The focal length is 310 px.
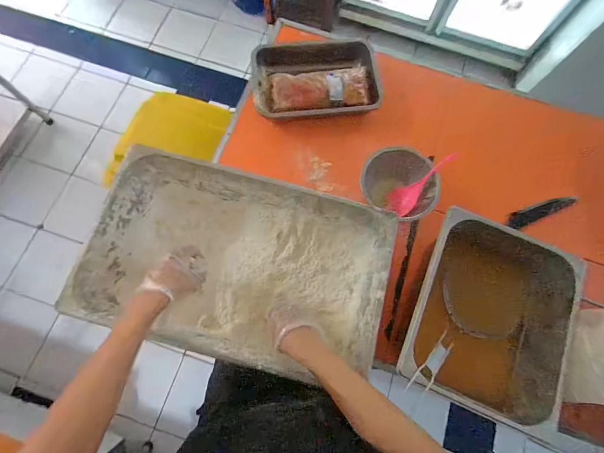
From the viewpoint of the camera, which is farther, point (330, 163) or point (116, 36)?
point (116, 36)

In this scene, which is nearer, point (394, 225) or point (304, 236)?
point (394, 225)

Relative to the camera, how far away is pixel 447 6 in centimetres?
159.4

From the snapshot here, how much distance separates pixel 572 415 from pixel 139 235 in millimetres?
958

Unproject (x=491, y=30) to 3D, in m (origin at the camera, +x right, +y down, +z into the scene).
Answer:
(1.061, -1.095, 1.732)

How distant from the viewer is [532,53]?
1.65 meters

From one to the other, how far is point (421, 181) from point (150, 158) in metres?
0.57

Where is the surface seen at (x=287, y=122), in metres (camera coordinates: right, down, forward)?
(-0.035, -0.251, 0.750)

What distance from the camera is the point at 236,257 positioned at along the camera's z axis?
2.232 feet

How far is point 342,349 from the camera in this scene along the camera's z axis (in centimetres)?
59.8

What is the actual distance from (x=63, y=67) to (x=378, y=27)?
6.157 feet

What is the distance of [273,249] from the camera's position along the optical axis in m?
0.68

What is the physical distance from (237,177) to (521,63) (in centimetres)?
192.3

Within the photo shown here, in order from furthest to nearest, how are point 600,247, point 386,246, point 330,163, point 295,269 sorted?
1. point 600,247
2. point 330,163
3. point 295,269
4. point 386,246

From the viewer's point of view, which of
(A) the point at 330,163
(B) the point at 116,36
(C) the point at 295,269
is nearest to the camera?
(C) the point at 295,269

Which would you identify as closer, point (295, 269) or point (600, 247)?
point (295, 269)

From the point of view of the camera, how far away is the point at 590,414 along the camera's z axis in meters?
0.58

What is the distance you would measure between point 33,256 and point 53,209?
0.810 ft

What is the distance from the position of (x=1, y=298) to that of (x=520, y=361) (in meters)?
2.04

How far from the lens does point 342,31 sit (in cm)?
198.9

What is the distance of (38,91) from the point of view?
174.9 centimetres

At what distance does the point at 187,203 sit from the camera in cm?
70.0

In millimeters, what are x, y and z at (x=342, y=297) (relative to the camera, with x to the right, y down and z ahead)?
(86, 150, 658)
